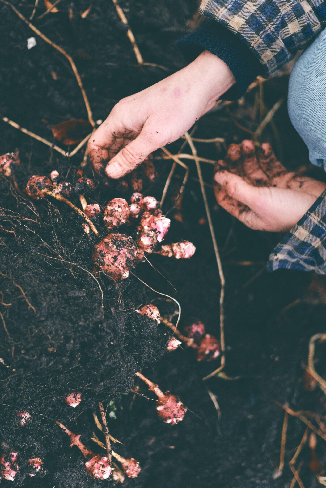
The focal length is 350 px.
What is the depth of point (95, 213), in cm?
36.1
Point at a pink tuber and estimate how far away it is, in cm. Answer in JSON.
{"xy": [47, 189], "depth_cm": 36.8}
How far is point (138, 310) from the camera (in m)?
0.35
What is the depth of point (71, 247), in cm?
35.3
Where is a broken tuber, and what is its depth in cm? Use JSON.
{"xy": [95, 460], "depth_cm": 35.0}
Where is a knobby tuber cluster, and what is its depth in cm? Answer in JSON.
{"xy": [114, 219], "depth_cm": 35.5}
